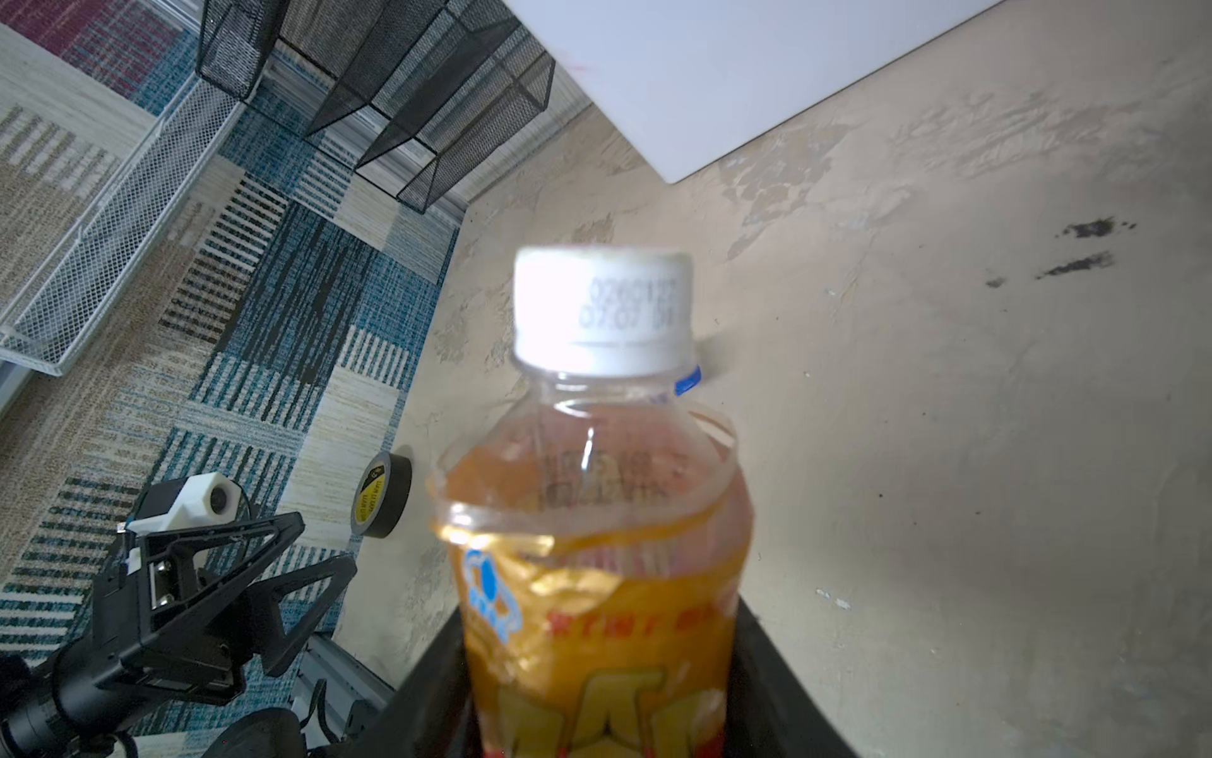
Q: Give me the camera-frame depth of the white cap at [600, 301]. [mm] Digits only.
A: 62
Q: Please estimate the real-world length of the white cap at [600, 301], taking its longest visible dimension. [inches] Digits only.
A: 1.1
